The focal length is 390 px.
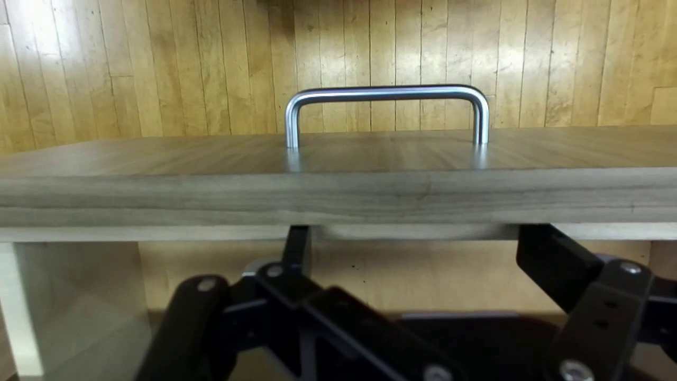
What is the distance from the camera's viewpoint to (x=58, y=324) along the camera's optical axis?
20.0cm

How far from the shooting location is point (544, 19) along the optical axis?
855 mm

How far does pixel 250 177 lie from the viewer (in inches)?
5.71

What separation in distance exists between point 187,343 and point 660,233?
0.162 m

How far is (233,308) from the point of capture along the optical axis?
10.4 centimetres

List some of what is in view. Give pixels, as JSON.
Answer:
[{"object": "silver handle", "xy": [386, 94]}]

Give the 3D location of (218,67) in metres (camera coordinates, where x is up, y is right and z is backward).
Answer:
(0.283, -0.297, -0.926)

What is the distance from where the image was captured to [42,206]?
153mm

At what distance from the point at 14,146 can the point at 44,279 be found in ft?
3.569

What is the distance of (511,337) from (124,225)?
0.142 metres

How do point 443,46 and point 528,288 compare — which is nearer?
point 528,288

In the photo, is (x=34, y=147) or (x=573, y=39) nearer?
(x=573, y=39)

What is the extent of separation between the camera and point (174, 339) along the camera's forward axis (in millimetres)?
86

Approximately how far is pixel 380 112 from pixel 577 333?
86.9cm

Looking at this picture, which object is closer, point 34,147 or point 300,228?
point 300,228

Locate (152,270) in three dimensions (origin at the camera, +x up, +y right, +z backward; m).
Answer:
(-0.060, -0.134, -0.273)

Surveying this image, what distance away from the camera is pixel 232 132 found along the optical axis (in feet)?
3.141

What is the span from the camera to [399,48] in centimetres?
88.9
